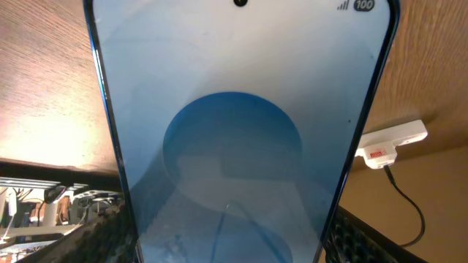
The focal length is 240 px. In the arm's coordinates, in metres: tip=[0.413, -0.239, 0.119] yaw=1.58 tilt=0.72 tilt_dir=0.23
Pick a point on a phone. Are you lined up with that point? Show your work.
Phone: at (238, 77)
Going straight down, the gripper lands at: (232, 215)
Offset right in the image ≈ 0.006 m
Offset up in the image ≈ 0.048 m
Image right, in the arm's axes = (cos(yaw), sin(yaw)) = (cos(1.58), sin(1.58)) = (-0.009, 1.000)
Image up, in the arm's axes = (-sin(yaw), cos(yaw)) = (-1.000, -0.009)
Move = offset right · image right + offset up · image up = 0.006 · (-0.009, 1.000) + 0.048 · (-1.000, -0.009) = (-0.048, 0.006) m
New position = tip + move = (0.413, -0.239) + (-0.048, 0.006) = (0.365, -0.233) m
Distance to move = √((-0.048)² + 0.006²) = 0.048 m
Lined up (within 0.02 m)? 0.048 ≥ 0.02, so no
